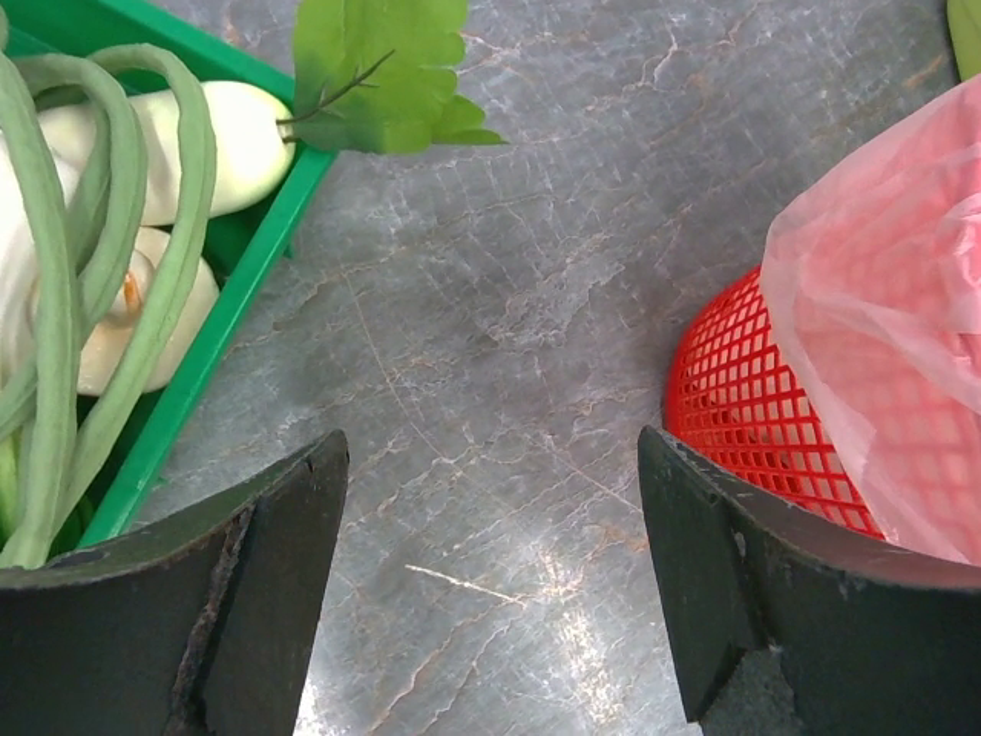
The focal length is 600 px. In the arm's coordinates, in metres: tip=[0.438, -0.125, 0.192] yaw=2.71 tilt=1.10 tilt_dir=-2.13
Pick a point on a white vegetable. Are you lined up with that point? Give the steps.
White vegetable: at (253, 154)
Going straight down, the gripper lands at: (418, 475)
Error right in the picture ≈ -0.080 m
Error up in the picture ≈ 0.131 m
Picture right, in the arm's axes = (cos(yaw), sin(yaw)) = (cos(2.71), sin(2.71)) = (-0.908, 0.418)
Picture up, in the arm's axes = (-sin(yaw), cos(yaw)) = (-0.418, -0.908)
Move = error right × picture right + error up × picture up = -0.080 × (-0.908, 0.418) + 0.131 × (-0.418, -0.908) = (0.018, -0.152) m
New position = tip + move = (0.438, -0.125) + (0.018, -0.152) = (0.456, -0.277) m
Length of the move = √(0.018² + (-0.152)²) = 0.153 m
Lined up (within 0.02 m)? 0.153 ≥ 0.02, so no
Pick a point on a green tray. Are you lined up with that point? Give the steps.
Green tray: at (69, 29)
Going straight down, the gripper lands at: (418, 475)
Error right in the picture ≈ -0.170 m
Error up in the picture ≈ 0.201 m
Picture right, in the arm's axes = (cos(yaw), sin(yaw)) = (cos(2.71), sin(2.71)) = (-0.908, 0.418)
Picture up, in the arm's axes = (-sin(yaw), cos(yaw)) = (-0.418, -0.908)
Move = error right × picture right + error up × picture up = -0.170 × (-0.908, 0.418) + 0.201 × (-0.418, -0.908) = (0.070, -0.254) m
New position = tip + move = (0.438, -0.125) + (0.070, -0.254) = (0.508, -0.379) m
Length of the move = √(0.070² + (-0.254)²) = 0.263 m
Lined up (within 0.02 m)? 0.263 ≥ 0.02, so no
